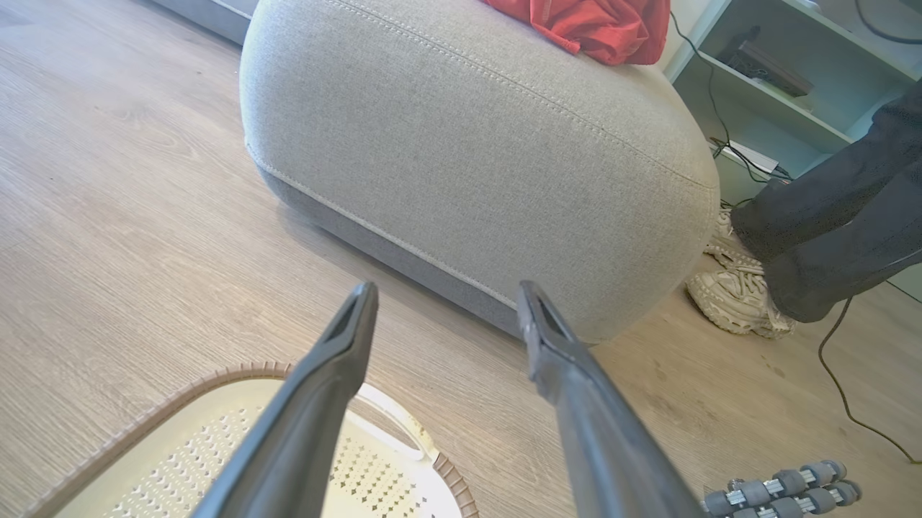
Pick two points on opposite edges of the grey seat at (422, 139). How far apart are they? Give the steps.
Physical size ~ 54.5 cm
Edge pixels: (240, 72), (703, 244)
Size in the image = sqrt((703 - 240)**2 + (244 - 72)**2) = 494 px
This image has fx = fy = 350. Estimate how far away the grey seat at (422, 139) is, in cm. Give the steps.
Distance = focal length * physical size / size in the image = 350 * 54.5 / 494 = 38.6 cm
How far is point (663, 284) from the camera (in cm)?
38.2
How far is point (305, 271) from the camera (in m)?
0.511
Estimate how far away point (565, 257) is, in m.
0.376
